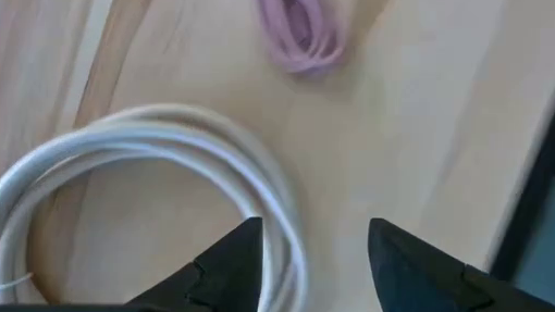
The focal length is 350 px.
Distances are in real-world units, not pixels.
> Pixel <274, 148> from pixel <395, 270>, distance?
My estimate is 4.2 inches.
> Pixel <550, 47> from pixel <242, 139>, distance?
My estimate is 7.1 inches.
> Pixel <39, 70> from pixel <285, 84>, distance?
My estimate is 4.3 inches.
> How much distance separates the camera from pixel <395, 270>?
The camera is 3.1 inches from pixel <395, 270>.
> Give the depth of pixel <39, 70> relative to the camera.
Roughly 6.1 inches from the viewpoint.
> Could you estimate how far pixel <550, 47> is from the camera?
7.8 inches, roughly.
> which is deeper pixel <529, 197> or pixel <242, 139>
Pixel <529, 197>.
